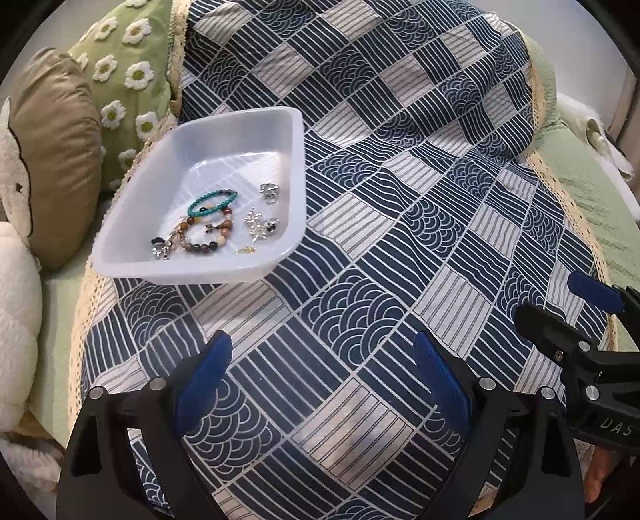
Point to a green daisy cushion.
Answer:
[128,72]

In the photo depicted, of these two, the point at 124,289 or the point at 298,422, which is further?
the point at 124,289

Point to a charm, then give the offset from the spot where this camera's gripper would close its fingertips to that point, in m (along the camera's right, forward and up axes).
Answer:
[162, 249], offset (-0.179, 0.111, 0.054)

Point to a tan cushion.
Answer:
(56,152)

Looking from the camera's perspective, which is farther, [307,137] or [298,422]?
[307,137]

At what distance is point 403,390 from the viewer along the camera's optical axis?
175 mm

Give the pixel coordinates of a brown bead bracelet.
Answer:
(208, 240)

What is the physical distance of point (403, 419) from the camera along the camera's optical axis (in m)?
0.162

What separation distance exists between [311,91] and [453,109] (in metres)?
0.249

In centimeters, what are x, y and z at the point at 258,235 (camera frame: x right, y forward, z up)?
(-6.5, 25.7, 3.3)

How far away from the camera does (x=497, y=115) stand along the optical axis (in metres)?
0.317

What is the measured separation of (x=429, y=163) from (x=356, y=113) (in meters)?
0.147

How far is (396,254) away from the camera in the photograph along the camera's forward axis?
0.796 ft

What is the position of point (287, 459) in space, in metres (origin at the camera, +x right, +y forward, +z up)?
(-0.025, 0.147, -0.150)

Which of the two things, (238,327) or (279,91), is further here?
(279,91)

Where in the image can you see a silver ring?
(269,193)

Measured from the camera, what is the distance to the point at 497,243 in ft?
0.835

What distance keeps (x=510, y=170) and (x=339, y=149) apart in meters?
0.327

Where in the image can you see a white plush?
[16,312]

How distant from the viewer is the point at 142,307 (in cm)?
20.6

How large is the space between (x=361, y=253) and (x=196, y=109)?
360 millimetres

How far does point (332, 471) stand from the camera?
0.142 metres

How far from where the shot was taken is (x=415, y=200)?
290mm
